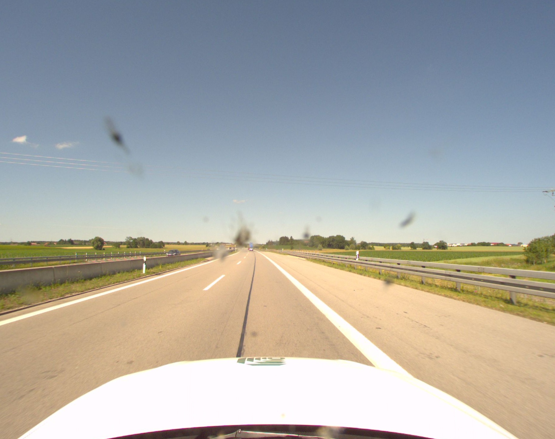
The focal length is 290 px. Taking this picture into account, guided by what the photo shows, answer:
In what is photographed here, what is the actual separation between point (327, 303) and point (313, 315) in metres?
1.29

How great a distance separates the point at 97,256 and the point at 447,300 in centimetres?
4034

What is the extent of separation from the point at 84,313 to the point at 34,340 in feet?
7.45

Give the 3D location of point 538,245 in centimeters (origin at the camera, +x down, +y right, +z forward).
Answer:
(569, 5481, 6611)

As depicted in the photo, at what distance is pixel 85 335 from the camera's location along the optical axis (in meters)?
5.03

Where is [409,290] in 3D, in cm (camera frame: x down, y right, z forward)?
(237, 434, 995)

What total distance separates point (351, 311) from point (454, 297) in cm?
382

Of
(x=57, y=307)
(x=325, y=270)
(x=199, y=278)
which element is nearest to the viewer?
(x=57, y=307)

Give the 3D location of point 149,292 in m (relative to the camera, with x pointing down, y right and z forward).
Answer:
(2.61, -4.66, 10.11)

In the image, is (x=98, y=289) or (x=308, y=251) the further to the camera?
(x=308, y=251)

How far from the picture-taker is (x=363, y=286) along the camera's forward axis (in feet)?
36.3

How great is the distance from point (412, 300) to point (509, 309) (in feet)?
6.72

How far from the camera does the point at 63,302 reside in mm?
8246

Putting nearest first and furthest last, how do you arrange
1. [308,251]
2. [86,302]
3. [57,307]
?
[57,307] → [86,302] → [308,251]

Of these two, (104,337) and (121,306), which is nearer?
(104,337)

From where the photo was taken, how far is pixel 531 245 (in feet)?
222

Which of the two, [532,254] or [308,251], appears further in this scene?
[532,254]

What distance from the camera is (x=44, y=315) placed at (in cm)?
662

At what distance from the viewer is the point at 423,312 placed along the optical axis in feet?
22.1

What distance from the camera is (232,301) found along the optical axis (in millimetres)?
8227

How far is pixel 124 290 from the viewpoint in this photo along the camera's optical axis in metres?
10.8

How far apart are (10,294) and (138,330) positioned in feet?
21.7

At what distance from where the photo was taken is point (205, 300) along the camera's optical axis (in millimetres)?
8509
